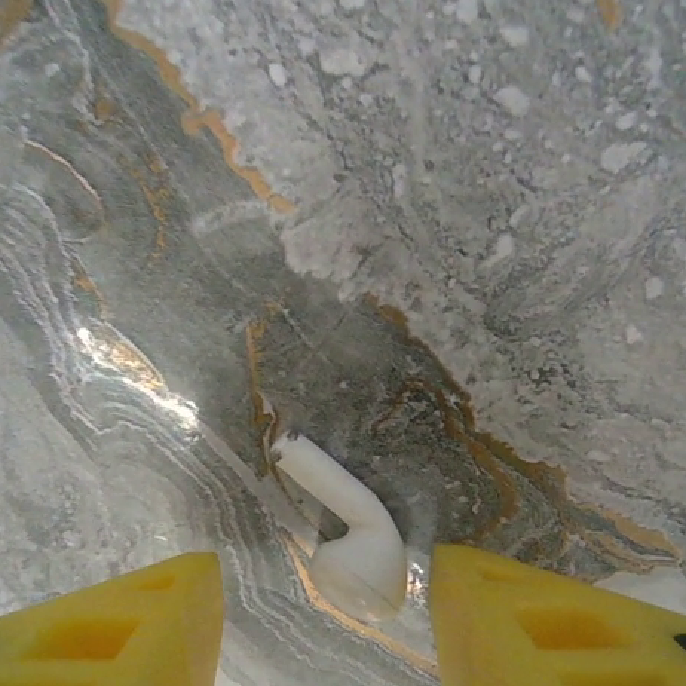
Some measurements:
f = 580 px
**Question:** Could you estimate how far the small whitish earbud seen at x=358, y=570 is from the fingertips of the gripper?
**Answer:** That's about 0.2 inches.

